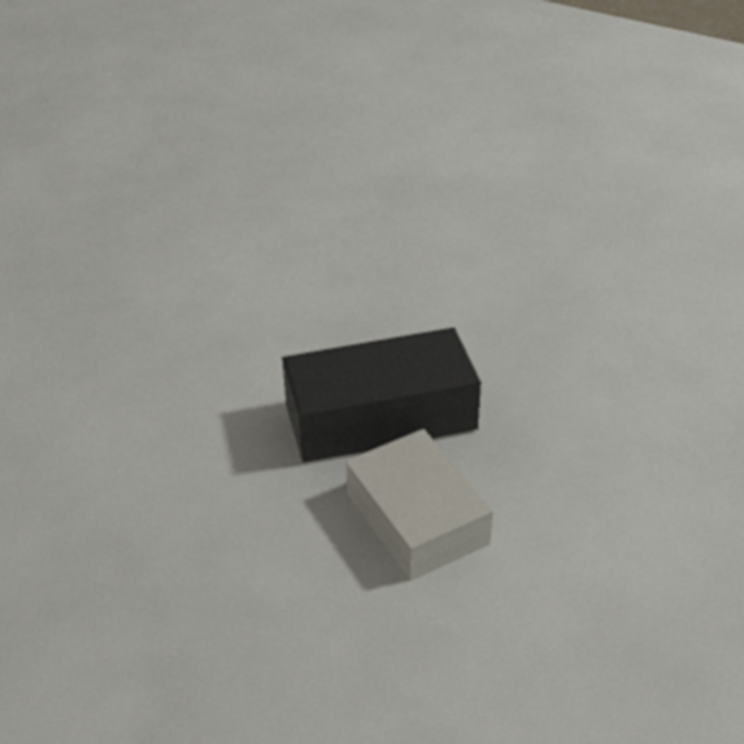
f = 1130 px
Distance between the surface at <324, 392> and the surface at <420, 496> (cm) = 5.6
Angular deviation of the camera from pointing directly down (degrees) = 48
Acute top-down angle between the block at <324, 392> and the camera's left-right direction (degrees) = 14
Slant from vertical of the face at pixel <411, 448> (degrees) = 90
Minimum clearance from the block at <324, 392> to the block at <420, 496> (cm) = 1.0
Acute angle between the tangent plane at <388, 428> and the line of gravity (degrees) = 0
